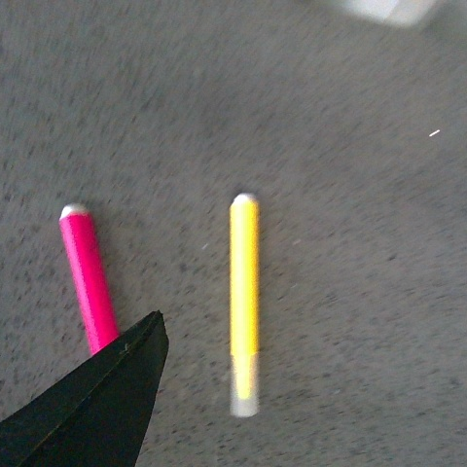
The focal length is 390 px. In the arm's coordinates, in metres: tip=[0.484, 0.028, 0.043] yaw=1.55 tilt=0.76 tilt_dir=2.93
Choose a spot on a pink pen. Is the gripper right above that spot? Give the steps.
Pink pen: at (75, 223)
Spot straight below the gripper: (257, 323)
Error right in the image ≈ -0.108 m
Error up in the image ≈ 0.054 m
Image right, in the arm's axes = (cos(yaw), sin(yaw)) = (cos(1.55), sin(1.55)) = (0.021, 1.000)
Image up, in the arm's axes = (-sin(yaw), cos(yaw)) = (-1.000, 0.021)
Move = error right × image right + error up × image up = -0.108 × (0.021, 1.000) + 0.054 × (-1.000, 0.021) = (-0.056, -0.107) m
Target = tip + move = (0.484, 0.028) + (-0.056, -0.107) = (0.428, -0.079) m
Distance to move = √((-0.056)² + (-0.107)²) = 0.121 m
Lined up (within 0.02 m)? 0.121 ≥ 0.02, so no
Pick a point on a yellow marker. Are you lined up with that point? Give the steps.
Yellow marker: at (243, 211)
Spot straight below the gripper: (257, 323)
Error right in the image ≈ -0.012 m
Error up in the image ≈ 0.067 m
Image right, in the arm's axes = (cos(yaw), sin(yaw)) = (cos(1.55), sin(1.55)) = (0.021, 1.000)
Image up, in the arm's axes = (-sin(yaw), cos(yaw)) = (-1.000, 0.021)
Move = error right × image right + error up × image up = -0.012 × (0.021, 1.000) + 0.067 × (-1.000, 0.021) = (-0.067, -0.011) m
Target = tip + move = (0.484, 0.028) + (-0.067, -0.011) = (0.417, 0.017) m
Distance to move = √((-0.067)² + (-0.011)²) = 0.068 m
Lined up (within 0.02 m)? 0.068 ≥ 0.02, so no
